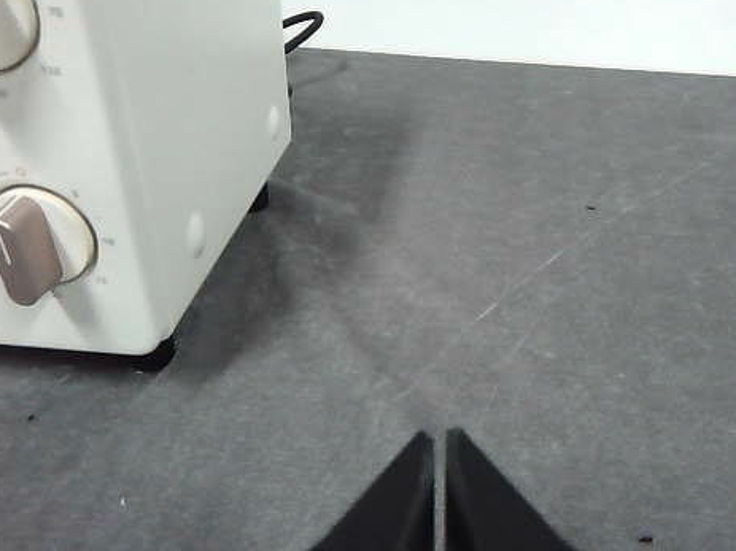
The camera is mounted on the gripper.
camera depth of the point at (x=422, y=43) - 67.6 centimeters.
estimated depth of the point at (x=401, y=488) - 9.8 centimeters.
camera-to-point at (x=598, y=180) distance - 46.6 centimeters.
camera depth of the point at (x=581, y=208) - 43.2 centimeters.
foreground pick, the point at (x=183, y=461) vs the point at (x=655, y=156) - The point at (x=183, y=461).
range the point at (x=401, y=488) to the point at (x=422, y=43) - 63.1 centimeters.
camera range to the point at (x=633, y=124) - 54.6 centimeters.
